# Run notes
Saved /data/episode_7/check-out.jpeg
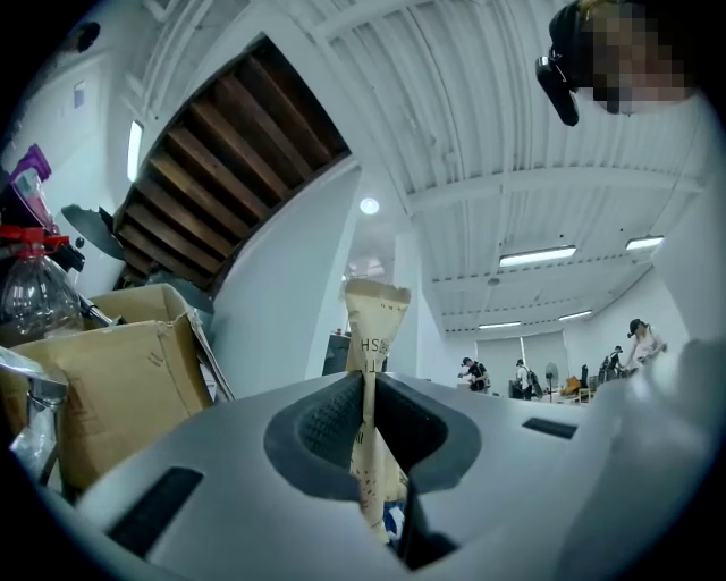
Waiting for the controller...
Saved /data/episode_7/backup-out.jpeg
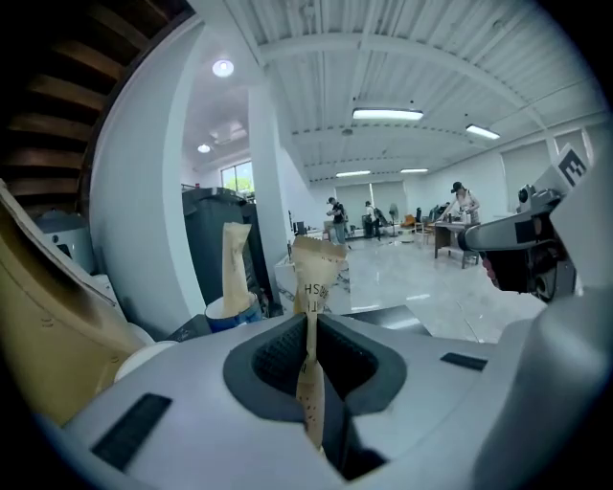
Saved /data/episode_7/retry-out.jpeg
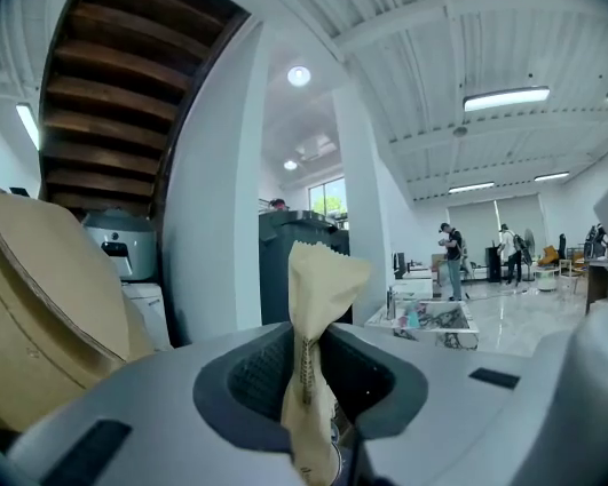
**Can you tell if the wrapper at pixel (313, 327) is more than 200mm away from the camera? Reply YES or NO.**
NO

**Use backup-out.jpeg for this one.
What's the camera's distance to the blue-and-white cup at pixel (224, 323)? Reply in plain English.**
The z-distance from the camera to the blue-and-white cup at pixel (224, 323) is 146mm.

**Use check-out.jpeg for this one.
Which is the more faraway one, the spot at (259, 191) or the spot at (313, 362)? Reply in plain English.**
Comparing how far the spot at (259, 191) and the spot at (313, 362) are from the camera, the farther is the spot at (259, 191).

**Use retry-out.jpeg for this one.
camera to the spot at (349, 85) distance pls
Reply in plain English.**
The camera is separated from the spot at (349, 85) by 1219mm.

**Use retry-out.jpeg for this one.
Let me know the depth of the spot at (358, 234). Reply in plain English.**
The spot at (358, 234) is at a depth of 1151mm.

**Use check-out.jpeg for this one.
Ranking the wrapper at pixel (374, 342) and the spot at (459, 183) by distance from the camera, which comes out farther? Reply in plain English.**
Comparing the wrapper at pixel (374, 342) with the spot at (459, 183), the object at greater depth is the spot at (459, 183).

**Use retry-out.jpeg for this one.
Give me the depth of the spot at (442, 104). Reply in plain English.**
The image puts the spot at (442, 104) at a depth of 1488mm.

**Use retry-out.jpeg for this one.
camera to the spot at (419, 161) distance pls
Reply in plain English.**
Measured from the camera, the spot at (419, 161) is 2981mm away.

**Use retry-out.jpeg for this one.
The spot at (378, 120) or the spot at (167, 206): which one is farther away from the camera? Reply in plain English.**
Of the spot at (378, 120) and the spot at (167, 206), the more remote from the camera is the spot at (378, 120).

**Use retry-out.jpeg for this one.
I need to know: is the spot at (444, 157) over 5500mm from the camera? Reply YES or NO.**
NO

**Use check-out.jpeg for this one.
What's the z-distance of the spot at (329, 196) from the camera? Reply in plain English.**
The range from the camera to the spot at (329, 196) is 1304mm.

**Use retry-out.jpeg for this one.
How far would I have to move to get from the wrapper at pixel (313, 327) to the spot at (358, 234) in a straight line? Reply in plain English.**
The segment joining the wrapper at pixel (313, 327) and the spot at (358, 234) has a length of 1122mm.

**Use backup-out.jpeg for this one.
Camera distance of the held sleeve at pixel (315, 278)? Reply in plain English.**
Along the camera's viewing axis, the held sleeve at pixel (315, 278) is 105mm out.

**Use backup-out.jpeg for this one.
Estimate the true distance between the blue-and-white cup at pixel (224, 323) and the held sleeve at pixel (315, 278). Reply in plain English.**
The straight-line distance between the blue-and-white cup at pixel (224, 323) and the held sleeve at pixel (315, 278) is 135mm.

